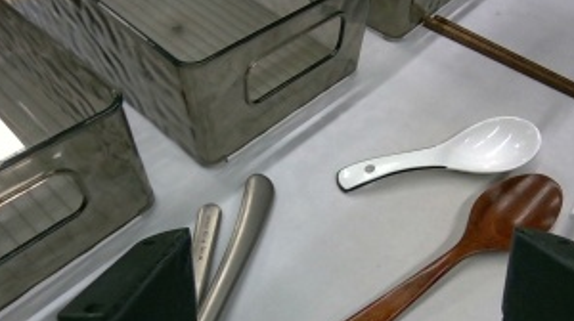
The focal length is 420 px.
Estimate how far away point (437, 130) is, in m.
0.295
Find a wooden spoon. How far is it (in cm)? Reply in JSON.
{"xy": [521, 203], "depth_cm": 24.0}
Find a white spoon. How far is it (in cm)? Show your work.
Pixel: (496, 146)
Endpoints: (362, 161), (540, 139)
Size in the image = √((540 − 362)² + (161 − 139)²) = 179 px
Real size ≈ 11.7 cm
Distance from the camera = focal length × real size / size in the image = 420 × 11.7 / 179 = 27.5 cm
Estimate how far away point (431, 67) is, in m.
0.332
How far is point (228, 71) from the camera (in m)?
0.212
